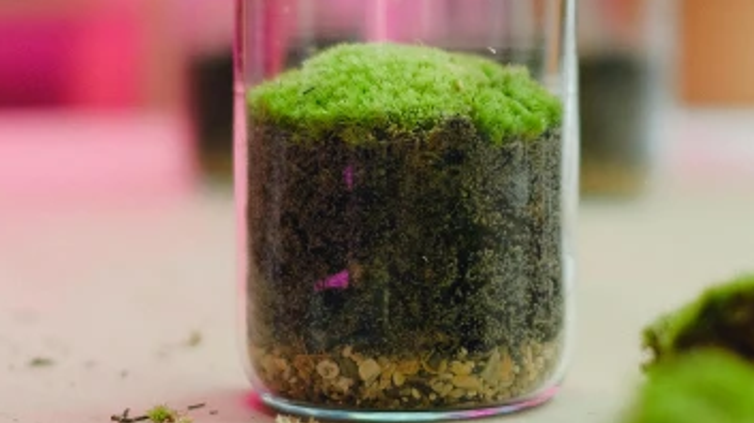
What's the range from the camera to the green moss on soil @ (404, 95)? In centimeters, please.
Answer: Maybe 79 cm.
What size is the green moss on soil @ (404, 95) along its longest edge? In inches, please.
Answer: Somewhere around 3 in.
